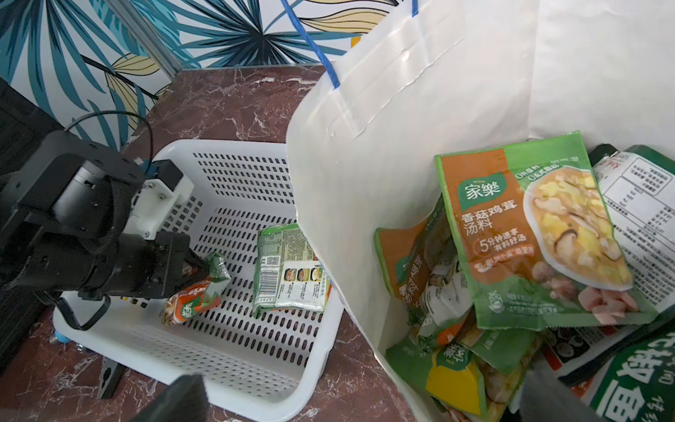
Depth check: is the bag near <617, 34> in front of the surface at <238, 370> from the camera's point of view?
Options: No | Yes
Yes
